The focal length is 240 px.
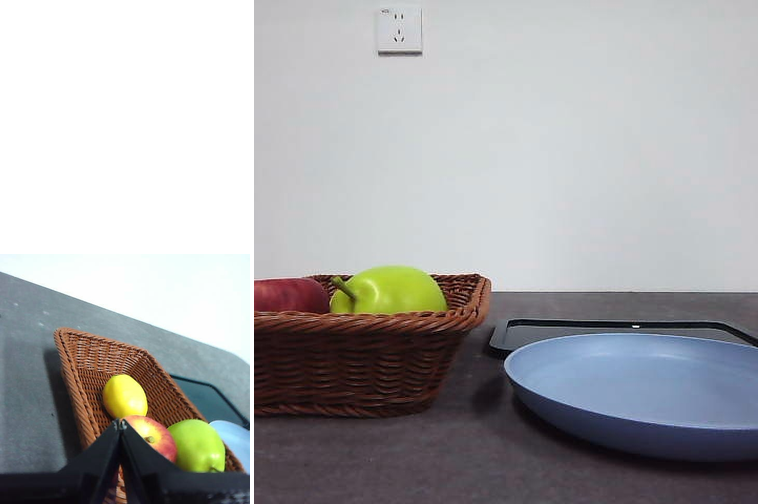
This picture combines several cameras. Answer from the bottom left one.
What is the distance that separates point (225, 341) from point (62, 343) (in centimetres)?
94.7

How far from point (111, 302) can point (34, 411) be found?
1.939 feet

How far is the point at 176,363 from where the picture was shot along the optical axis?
673mm

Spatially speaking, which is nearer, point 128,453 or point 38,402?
point 128,453

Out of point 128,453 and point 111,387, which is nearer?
point 128,453

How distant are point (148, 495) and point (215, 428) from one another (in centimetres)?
41.0

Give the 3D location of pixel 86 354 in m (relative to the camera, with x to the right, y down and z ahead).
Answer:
(-0.065, -0.041, 0.397)

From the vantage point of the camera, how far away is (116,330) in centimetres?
67.2

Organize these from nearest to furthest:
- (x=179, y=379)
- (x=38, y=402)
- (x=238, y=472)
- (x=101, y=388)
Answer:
(x=238, y=472), (x=38, y=402), (x=101, y=388), (x=179, y=379)

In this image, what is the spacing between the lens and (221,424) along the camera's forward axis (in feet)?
1.478

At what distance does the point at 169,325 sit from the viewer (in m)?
0.934

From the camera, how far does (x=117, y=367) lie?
0.436 metres

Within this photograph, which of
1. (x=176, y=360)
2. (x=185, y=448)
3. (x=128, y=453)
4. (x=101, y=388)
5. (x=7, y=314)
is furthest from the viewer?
(x=176, y=360)

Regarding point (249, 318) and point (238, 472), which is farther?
point (249, 318)

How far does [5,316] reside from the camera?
439mm

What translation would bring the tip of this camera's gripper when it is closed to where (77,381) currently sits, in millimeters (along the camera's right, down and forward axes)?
(-52, -27, 142)

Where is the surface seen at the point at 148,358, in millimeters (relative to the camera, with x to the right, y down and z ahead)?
(44, -39, 445)

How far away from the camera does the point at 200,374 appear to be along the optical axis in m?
0.688

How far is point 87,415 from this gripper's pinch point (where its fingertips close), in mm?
111

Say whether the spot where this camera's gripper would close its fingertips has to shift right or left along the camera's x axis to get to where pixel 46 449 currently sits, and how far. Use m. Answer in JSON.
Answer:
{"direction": "left", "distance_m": 0.083}

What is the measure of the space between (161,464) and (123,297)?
2.548ft

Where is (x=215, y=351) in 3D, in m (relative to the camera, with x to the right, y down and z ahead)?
(0.396, -0.122, 1.044)

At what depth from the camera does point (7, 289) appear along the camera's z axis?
547 mm

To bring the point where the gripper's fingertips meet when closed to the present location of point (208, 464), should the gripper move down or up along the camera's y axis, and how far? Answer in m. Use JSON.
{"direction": "down", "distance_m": 0.055}

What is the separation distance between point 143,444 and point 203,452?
16.9cm

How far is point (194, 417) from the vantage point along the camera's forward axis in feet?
1.120

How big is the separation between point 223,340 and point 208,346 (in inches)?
3.18
